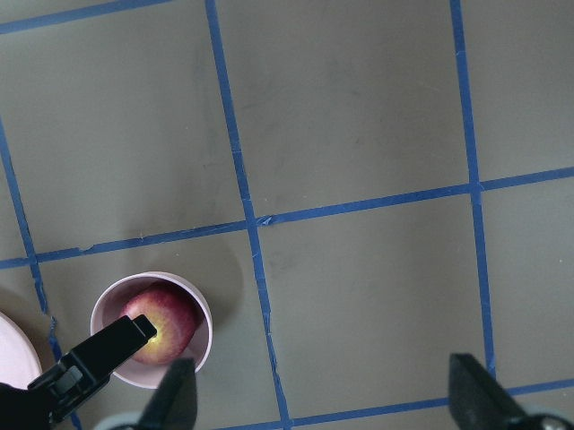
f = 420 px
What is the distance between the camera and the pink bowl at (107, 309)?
~41.7 cm

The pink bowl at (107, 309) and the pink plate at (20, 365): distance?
~14.8 cm

